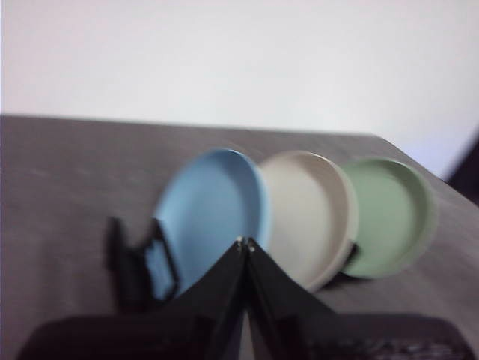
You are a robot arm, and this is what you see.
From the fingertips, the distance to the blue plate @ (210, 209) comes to 300 millimetres.
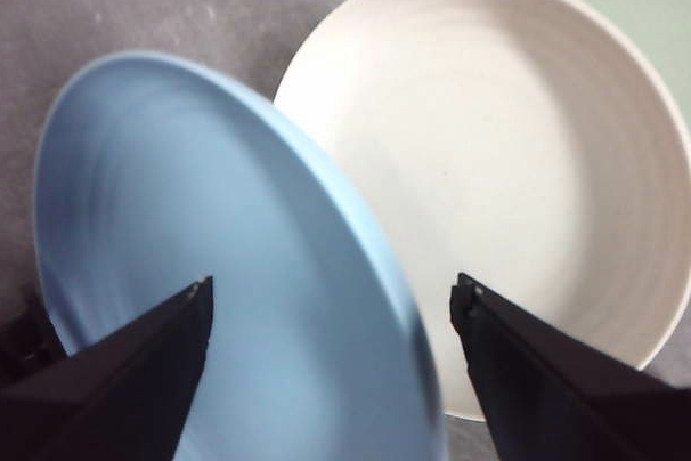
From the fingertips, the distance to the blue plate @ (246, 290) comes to 62 millimetres.
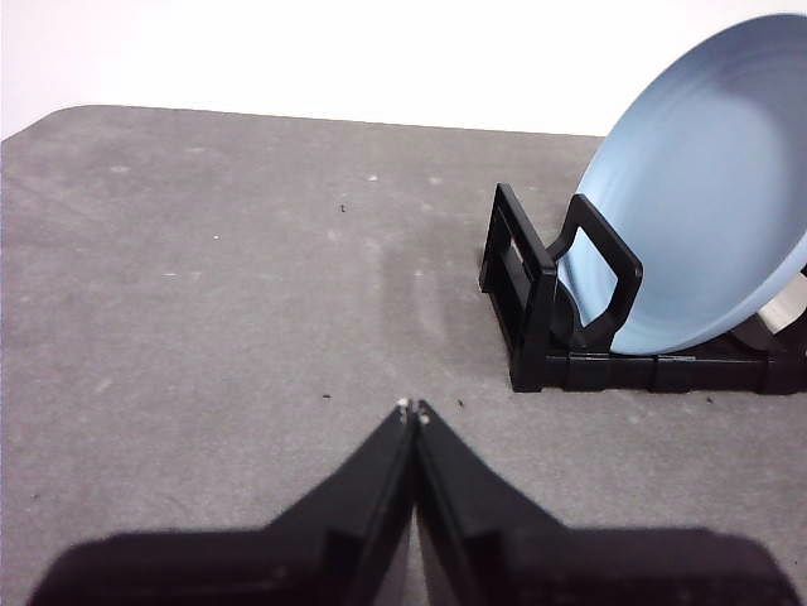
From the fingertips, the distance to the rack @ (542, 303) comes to 174 millimetres.
